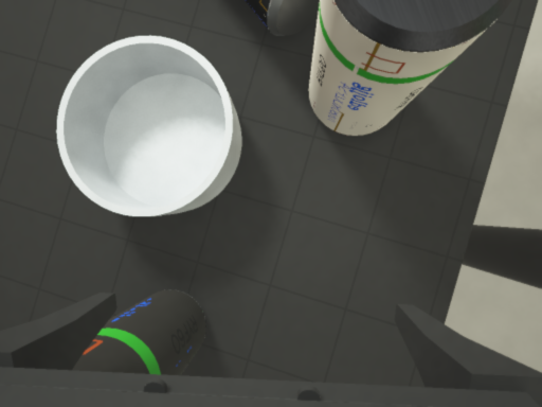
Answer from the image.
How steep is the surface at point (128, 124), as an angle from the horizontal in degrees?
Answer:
0
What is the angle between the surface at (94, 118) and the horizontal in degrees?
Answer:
87
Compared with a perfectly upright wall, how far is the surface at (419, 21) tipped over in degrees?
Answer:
90
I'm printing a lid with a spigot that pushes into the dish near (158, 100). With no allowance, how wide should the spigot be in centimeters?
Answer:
10
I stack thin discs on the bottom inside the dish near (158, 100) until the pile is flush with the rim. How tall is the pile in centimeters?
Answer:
4
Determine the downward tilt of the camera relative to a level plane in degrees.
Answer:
85
